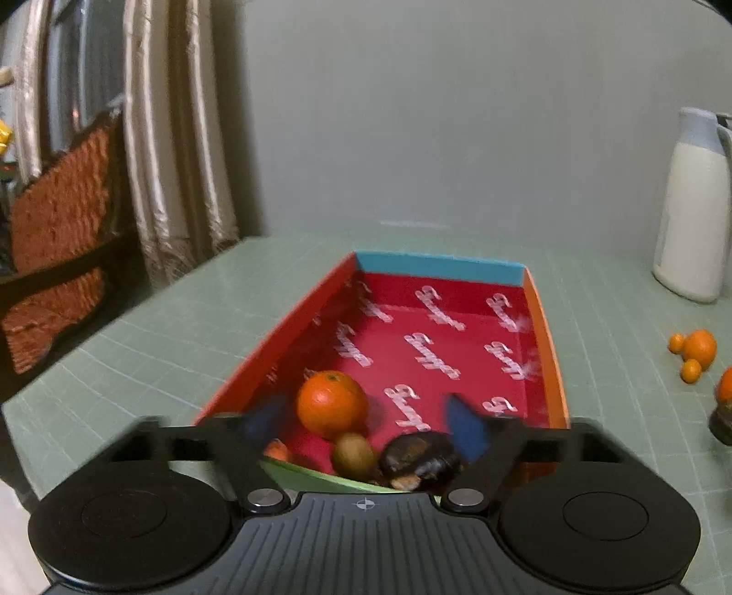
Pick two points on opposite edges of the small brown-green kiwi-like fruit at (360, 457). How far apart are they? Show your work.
Actual size ≈ 2.4 cm
Endpoints: (331, 450), (377, 462)
Size in pixels = √((377 - 331)² + (462 - 450)²) = 48 px
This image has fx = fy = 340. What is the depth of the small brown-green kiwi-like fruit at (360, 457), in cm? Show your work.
Distance from the camera = focal length · actual size / size in pixels = 340 · 2.4 / 48 = 17.0 cm
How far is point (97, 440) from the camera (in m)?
0.192
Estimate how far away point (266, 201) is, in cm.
65.4
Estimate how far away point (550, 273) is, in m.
0.405
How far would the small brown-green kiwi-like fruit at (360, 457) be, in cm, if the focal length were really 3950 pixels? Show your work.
Distance from the camera = focal length · actual size / size in pixels = 3950 · 2.4 / 48 = 197.5 cm
